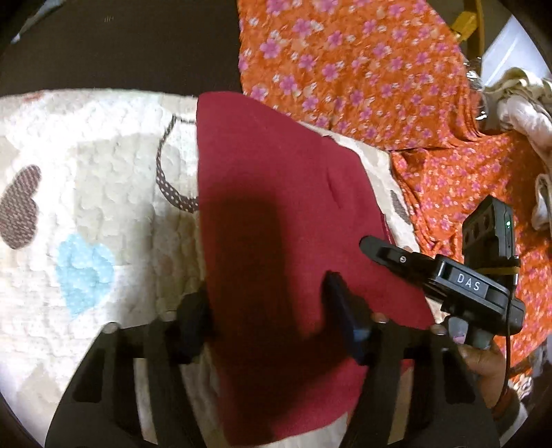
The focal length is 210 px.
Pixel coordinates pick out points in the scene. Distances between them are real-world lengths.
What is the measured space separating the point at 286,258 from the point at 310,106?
33.6 centimetres

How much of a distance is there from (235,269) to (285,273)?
2.8cm

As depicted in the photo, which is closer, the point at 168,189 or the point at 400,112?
the point at 168,189

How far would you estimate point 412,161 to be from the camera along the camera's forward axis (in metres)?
0.465

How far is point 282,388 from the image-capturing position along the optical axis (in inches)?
3.52

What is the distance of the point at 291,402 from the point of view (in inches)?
3.38

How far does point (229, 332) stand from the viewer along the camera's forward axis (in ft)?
0.312

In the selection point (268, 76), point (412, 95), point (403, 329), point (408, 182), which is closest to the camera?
point (403, 329)

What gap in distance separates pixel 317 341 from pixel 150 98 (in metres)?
0.311

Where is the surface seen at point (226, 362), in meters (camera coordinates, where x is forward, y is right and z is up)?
(0.092, -0.024, -0.070)

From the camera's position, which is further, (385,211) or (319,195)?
(385,211)

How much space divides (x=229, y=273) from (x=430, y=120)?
574 millimetres

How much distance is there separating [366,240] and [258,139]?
0.400 ft

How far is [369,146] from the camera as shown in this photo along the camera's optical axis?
17.87 inches

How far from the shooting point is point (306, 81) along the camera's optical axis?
29.6cm

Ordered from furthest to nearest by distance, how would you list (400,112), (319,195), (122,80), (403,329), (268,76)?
1. (400,112)
2. (268,76)
3. (122,80)
4. (319,195)
5. (403,329)

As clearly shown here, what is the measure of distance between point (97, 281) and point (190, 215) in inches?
3.53

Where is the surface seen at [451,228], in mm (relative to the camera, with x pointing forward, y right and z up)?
(395, 445, -6)

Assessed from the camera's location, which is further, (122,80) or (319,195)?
(122,80)

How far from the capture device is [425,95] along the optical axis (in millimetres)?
322

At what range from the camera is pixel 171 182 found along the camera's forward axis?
0.541 ft

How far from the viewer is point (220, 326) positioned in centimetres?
9.5

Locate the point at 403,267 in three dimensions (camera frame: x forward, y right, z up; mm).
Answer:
(143, 102, -32)
